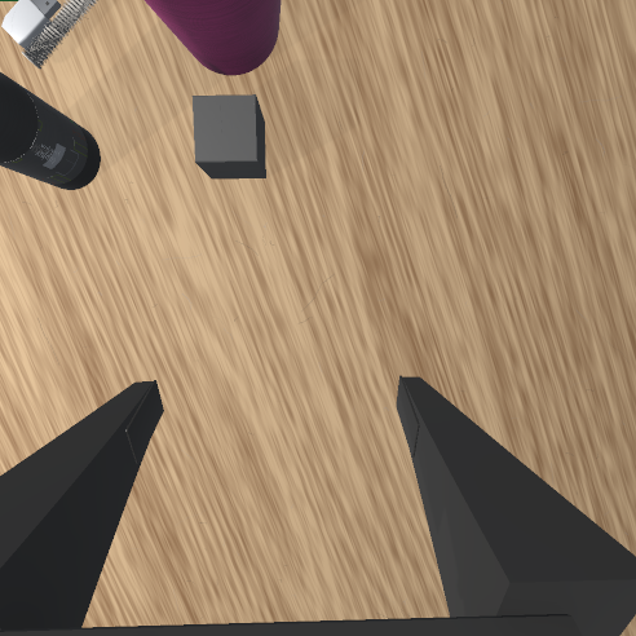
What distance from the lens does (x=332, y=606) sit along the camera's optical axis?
28.9cm

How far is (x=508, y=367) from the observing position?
274mm

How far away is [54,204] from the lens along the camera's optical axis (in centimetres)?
26.5

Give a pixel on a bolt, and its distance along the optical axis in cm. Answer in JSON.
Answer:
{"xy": [74, 12], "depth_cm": 24.2}

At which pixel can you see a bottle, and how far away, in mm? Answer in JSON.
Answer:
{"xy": [20, 129], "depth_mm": 194}

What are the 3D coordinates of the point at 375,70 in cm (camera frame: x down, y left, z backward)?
(-16.2, -3.7, -25.8)

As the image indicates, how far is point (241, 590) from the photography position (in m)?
0.288

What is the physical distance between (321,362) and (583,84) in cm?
25.2

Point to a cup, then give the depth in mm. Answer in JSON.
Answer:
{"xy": [216, 13], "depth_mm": 185}

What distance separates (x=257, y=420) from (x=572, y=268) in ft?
0.799

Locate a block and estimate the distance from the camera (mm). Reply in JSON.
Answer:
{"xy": [229, 136], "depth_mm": 226}

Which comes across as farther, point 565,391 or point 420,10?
point 565,391

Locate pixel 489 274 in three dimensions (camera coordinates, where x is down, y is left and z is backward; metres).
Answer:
(-0.030, -0.118, -0.269)

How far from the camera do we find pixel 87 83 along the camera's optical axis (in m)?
0.258

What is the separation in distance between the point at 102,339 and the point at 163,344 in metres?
0.043

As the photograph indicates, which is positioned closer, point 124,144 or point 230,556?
point 124,144

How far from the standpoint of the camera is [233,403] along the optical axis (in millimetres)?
276

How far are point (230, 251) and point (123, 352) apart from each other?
4.14 inches

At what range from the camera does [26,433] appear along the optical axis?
278 mm

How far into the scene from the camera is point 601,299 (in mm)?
270

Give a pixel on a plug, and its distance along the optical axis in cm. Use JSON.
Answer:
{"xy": [30, 17], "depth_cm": 24.6}
